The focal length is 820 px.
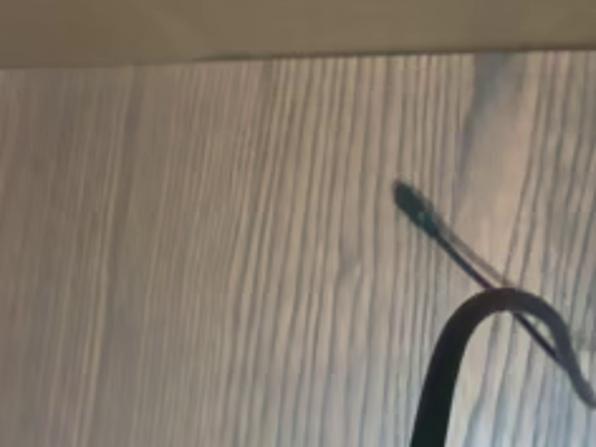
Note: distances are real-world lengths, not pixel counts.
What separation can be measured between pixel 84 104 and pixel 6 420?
0.640 ft

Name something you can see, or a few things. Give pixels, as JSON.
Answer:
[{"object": "black cable", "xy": [440, 377]}]

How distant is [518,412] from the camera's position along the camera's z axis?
1.268ft

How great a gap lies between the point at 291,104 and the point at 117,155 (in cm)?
11.5

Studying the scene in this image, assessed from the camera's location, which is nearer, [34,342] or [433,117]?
[433,117]

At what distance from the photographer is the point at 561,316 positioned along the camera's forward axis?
1.271 feet

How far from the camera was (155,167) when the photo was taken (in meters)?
0.503

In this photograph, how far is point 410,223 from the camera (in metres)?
0.430

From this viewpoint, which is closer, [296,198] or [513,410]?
[513,410]

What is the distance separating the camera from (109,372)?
486 millimetres

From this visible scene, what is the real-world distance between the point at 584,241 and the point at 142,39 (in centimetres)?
26.5

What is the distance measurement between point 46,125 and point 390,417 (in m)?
0.288

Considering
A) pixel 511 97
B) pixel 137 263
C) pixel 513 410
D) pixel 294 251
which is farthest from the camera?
pixel 137 263

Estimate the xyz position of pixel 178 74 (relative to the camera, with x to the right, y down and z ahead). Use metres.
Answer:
(-0.069, -0.088, 0.511)

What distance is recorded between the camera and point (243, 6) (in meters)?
0.414

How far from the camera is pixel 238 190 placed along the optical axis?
477 mm

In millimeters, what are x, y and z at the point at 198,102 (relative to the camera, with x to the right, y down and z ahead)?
(-56, -71, 501)

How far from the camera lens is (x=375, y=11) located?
40.0 centimetres
